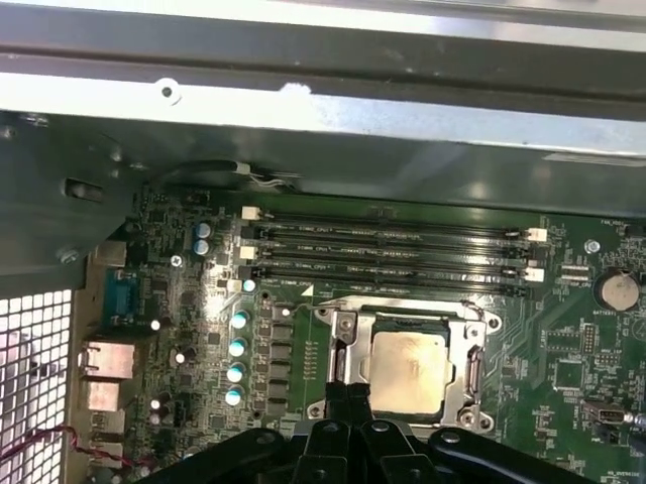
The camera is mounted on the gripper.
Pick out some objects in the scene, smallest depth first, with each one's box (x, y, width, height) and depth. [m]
- black cable: [151, 159, 87, 27]; 0.162 m
- red cable: [0, 426, 149, 41]; 0.163 m
- cylindrical capacitor: [149, 405, 21, 21]; 0.209 m
- cylindrical capacitor: [228, 338, 19, 20]; 0.211 m
- cylindrical capacitor: [225, 385, 18, 21]; 0.211 m
- cylindrical capacitor: [193, 239, 17, 17]; 0.211 m
- cylindrical capacitor: [227, 362, 18, 21]; 0.211 m
- cylindrical capacitor: [230, 311, 19, 19]; 0.212 m
- cylindrical capacitor: [149, 391, 22, 19]; 0.212 m
- cylindrical capacitor: [195, 222, 17, 17]; 0.212 m
- cylindrical capacitor: [175, 347, 22, 17]; 0.216 m
- black RAM slot: [265, 230, 263, 32]; 0.218 m
- black RAM slot: [271, 214, 253, 26]; 0.218 m
- cylindrical capacitor: [149, 317, 24, 15]; 0.219 m
- green motherboard: [103, 187, 543, 296]; 0.219 m

